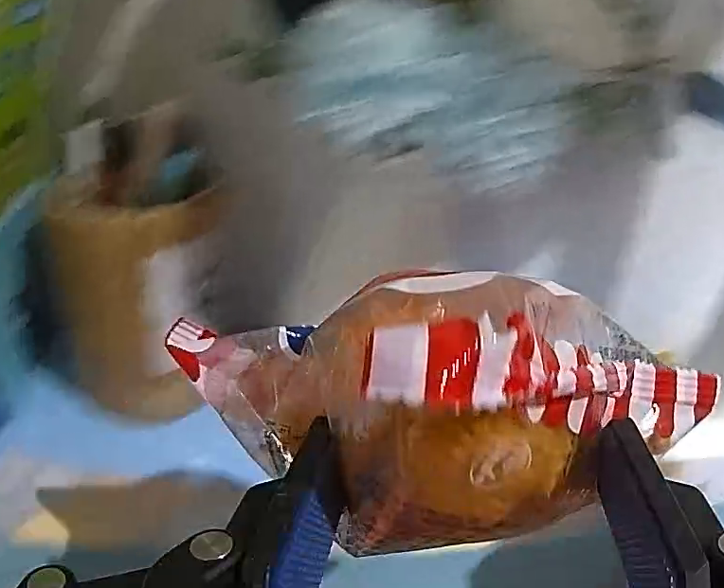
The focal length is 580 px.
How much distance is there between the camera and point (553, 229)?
13.03 inches

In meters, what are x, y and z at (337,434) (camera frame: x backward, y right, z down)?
(-0.108, -0.005, 0.026)

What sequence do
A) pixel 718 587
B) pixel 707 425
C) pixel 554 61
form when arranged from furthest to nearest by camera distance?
pixel 707 425 > pixel 554 61 > pixel 718 587

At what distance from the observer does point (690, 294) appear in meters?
0.356

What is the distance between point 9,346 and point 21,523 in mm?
97

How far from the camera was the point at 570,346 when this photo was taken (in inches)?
4.13

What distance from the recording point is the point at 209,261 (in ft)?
0.910

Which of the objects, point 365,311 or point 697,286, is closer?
point 365,311

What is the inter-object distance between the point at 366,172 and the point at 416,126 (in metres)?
0.049

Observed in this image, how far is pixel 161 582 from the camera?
0.236ft

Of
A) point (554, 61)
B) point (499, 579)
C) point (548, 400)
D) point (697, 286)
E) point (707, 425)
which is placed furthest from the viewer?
point (697, 286)

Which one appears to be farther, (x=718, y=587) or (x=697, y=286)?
(x=697, y=286)

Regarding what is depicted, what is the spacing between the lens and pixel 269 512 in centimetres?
8.8

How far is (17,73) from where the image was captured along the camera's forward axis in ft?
0.753

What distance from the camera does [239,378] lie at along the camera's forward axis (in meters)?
0.123

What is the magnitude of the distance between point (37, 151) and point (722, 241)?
16.72 inches

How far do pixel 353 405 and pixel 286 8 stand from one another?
0.209 meters

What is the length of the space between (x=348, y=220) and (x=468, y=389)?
0.156m

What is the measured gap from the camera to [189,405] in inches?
11.95

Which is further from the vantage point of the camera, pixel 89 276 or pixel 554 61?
pixel 89 276

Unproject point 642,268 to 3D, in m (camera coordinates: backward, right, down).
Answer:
(-0.345, 0.181, -0.016)

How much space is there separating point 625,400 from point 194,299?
0.216m

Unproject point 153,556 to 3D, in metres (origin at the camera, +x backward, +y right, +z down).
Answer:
(-0.228, -0.096, 0.114)
